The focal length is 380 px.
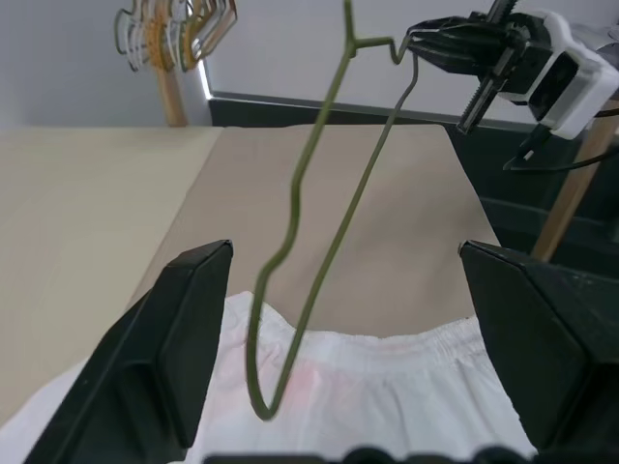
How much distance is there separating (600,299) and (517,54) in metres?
0.271

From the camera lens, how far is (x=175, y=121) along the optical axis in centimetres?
69.9

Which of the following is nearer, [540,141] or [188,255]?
[188,255]

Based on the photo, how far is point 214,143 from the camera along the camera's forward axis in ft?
2.078

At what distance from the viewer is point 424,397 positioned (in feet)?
0.887

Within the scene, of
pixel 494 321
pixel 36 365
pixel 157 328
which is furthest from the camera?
pixel 36 365

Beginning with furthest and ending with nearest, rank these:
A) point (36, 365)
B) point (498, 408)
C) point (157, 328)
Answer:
point (36, 365) > point (498, 408) > point (157, 328)

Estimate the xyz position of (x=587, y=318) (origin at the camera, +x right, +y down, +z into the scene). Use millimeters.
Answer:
(47, 14, 63)

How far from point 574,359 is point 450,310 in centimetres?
30.2

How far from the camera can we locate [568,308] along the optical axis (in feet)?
0.213

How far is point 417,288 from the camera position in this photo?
36.7cm

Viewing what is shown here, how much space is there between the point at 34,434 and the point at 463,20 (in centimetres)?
43.1

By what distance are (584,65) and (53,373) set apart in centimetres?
45.9

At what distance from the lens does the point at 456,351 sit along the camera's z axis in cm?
29.0

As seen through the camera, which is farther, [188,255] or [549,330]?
[188,255]

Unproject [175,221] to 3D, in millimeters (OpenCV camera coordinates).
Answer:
(-159, -14, 467)

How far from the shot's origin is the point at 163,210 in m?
0.486

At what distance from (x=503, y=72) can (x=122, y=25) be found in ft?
1.589

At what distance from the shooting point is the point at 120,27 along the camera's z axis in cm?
51.1

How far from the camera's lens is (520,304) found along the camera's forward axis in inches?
2.93

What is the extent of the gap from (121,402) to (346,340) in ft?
0.864

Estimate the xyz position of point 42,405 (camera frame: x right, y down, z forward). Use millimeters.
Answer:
(-197, 129, 284)

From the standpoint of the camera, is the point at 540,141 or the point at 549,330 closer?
the point at 549,330
